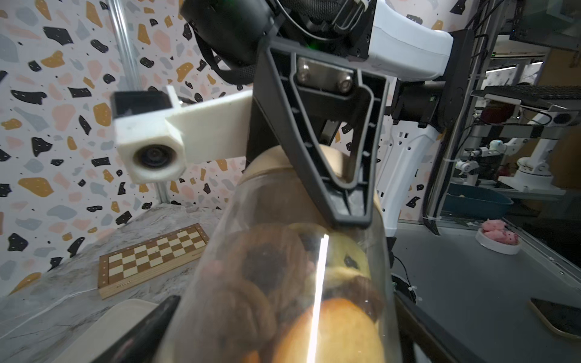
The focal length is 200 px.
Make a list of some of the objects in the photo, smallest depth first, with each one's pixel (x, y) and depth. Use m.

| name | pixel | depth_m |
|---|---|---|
| white tray | [122, 317] | 0.386 |
| wooden chessboard | [119, 270] | 0.458 |
| pink plush toy | [511, 238] | 0.551 |
| pink plush toy | [499, 236] | 0.559 |
| white tray | [490, 244] | 0.562 |
| pink plush toy | [489, 225] | 0.592 |
| blue plastic bin | [483, 203] | 0.687 |

